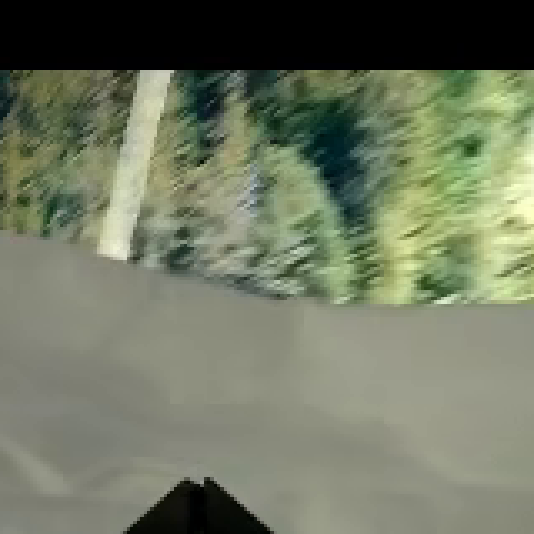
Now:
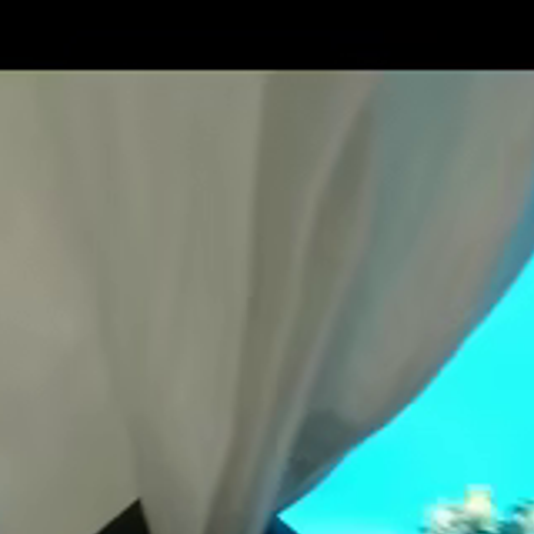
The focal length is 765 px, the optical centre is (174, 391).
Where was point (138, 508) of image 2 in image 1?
on the gripper
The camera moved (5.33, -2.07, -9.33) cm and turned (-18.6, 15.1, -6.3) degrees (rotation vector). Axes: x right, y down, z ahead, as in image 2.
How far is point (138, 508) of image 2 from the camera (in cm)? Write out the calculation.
Same point in image 1: it moves with the camera, so can't triangulate
Estimated depth ≈ 14.9 cm
